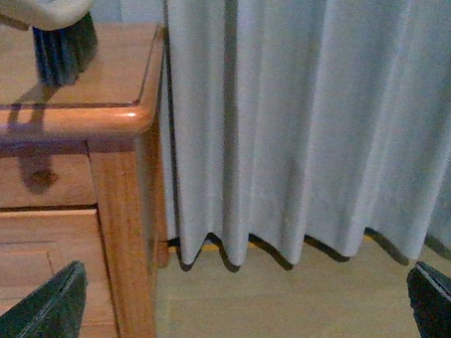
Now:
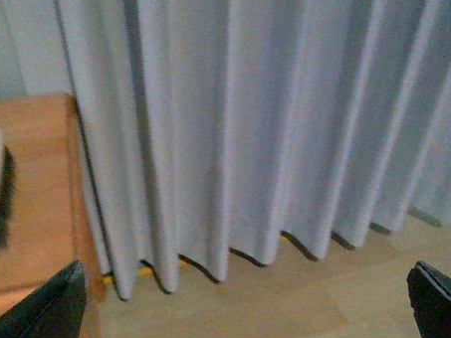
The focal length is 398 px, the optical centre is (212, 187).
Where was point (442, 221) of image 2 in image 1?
out of view
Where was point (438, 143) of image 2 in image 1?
out of view
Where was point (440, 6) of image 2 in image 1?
out of view
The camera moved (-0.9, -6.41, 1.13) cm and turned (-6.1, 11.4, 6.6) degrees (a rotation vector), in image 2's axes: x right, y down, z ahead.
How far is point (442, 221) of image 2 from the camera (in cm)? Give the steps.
Match in image 1: out of view, so can't triangulate
Depth by eye ≈ 117.3 cm
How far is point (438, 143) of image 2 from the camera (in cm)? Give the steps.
Match in image 1: out of view, so can't triangulate
Depth by eye ≈ 99.8 cm
